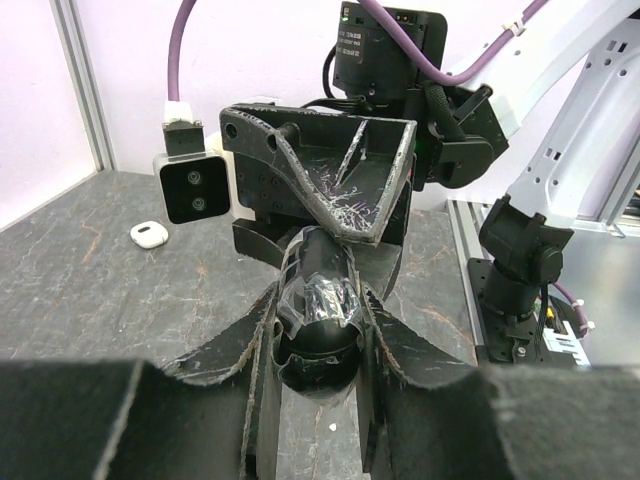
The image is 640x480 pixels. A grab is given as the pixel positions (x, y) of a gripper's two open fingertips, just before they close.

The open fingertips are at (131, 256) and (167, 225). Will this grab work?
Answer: Yes

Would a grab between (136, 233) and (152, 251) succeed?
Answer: Yes

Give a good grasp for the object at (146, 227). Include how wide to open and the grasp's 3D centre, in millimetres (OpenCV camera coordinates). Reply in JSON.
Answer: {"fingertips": [[125, 244], [174, 235]], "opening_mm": 71, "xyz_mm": [-267, -2, 594]}

